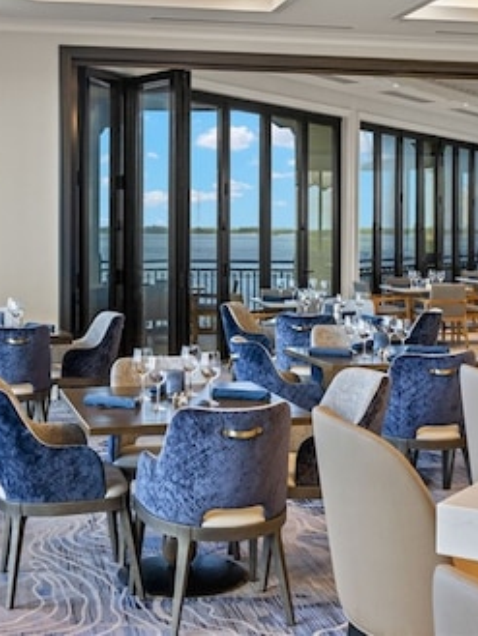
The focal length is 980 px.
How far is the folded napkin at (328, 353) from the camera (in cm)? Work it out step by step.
Edge pixels: (308, 352), (352, 353)
Physical size: about 28.7 cm
Apparent size = sqrt((352 - 308)^2 + (353 - 352)^2) = 44 px
Depth = focal length * physical size / apparent size = 980 * 28.7 / 44 = 639.2 cm
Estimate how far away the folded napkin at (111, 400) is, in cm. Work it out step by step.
Edge pixels: (84, 396), (139, 405)
Physical size: about 26.0 cm
Apparent size = sqrt((139 - 84)^2 + (405 - 396)^2) = 56 px
Depth = focal length * physical size / apparent size = 980 * 26.0 / 56 = 455.0 cm
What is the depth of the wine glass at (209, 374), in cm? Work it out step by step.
Edge pixels: (210, 352), (210, 404)
Physical size: about 25.6 cm
Apparent size = 404 - 352 = 52 px
Depth = focal length * physical size / apparent size = 980 * 25.6 / 52 = 482.5 cm
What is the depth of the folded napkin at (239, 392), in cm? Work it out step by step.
Edge pixels: (209, 391), (270, 393)
Physical size: about 28.2 cm
Apparent size = sqrt((270 - 209)^2 + (393 - 391)^2) = 61 px
Depth = focal length * physical size / apparent size = 980 * 28.2 / 61 = 453.0 cm
